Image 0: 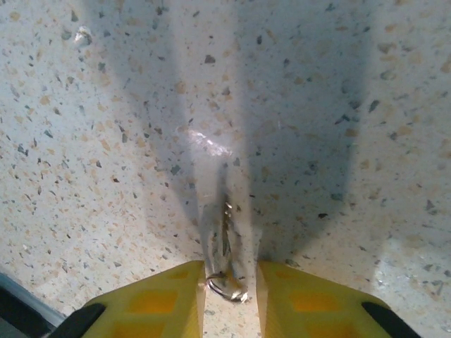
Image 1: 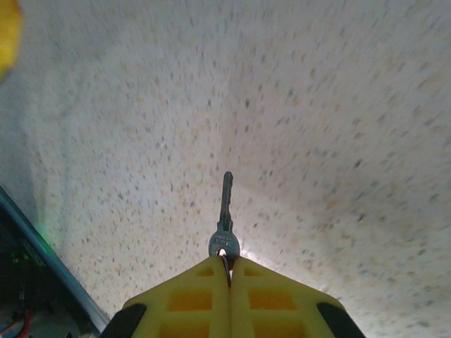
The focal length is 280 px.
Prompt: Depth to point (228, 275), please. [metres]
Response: 0.079 m from the camera.

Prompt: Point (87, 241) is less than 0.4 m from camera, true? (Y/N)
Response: Y.

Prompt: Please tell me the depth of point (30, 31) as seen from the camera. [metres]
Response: That's 0.303 m.

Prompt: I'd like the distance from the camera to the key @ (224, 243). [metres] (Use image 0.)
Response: About 0.093 m from the camera.

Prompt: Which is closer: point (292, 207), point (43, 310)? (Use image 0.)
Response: That would be point (292, 207).

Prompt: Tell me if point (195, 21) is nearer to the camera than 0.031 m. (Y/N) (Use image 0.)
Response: N.

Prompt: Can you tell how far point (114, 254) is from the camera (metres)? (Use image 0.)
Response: Approximately 0.114 m.

